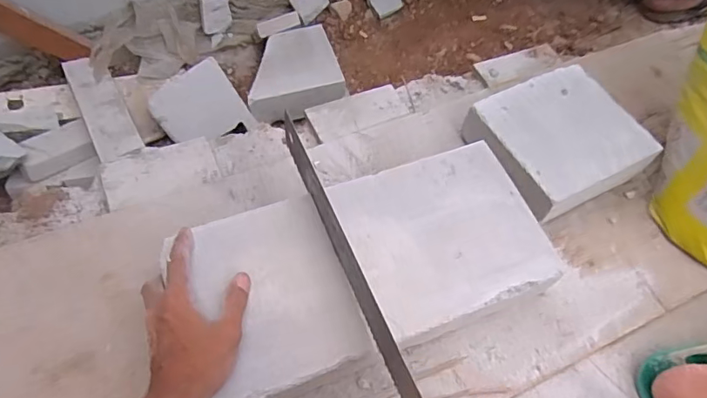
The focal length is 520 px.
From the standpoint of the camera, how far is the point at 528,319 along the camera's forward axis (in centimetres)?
62.6

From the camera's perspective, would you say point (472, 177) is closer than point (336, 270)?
No

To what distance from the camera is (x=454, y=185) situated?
0.620 m

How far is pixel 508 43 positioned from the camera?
3.581ft

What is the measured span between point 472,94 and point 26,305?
65.5cm

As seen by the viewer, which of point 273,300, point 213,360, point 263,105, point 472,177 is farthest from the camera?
point 263,105

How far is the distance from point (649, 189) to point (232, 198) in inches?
22.38

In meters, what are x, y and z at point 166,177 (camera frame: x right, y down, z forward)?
(-0.243, -0.028, 0.677)

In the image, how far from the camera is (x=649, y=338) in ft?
2.076

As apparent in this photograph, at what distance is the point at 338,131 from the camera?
0.744 m

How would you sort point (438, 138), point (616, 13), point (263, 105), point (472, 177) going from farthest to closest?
point (616, 13), point (263, 105), point (438, 138), point (472, 177)

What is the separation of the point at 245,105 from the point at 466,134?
41.9 centimetres

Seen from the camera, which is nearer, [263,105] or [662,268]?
[662,268]

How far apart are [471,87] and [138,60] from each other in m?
0.635

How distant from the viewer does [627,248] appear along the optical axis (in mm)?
686

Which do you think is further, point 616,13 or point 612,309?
point 616,13

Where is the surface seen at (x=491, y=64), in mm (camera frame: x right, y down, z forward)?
(217, -211, 828)

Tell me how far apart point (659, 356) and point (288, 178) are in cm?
49.3

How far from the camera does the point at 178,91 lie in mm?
906

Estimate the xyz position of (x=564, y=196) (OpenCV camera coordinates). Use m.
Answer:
(0.250, -0.003, 0.624)

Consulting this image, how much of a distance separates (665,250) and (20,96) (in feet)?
3.583

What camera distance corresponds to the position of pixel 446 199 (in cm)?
61.1

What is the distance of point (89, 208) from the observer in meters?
0.666
